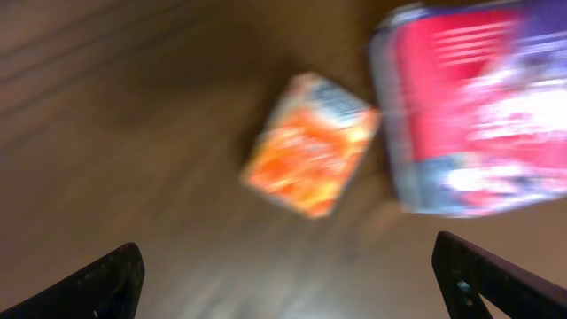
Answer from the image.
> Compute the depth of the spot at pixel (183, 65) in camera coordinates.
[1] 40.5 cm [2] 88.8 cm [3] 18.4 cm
[3] 18.4 cm
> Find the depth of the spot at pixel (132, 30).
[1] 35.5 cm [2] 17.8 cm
[2] 17.8 cm
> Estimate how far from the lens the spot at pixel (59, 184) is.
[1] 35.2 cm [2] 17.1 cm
[2] 17.1 cm
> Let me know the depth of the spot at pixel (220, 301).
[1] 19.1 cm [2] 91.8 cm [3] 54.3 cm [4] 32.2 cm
[1] 19.1 cm
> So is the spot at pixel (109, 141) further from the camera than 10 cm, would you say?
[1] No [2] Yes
[2] Yes
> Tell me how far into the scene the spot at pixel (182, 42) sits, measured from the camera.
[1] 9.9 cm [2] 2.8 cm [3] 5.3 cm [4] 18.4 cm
[4] 18.4 cm
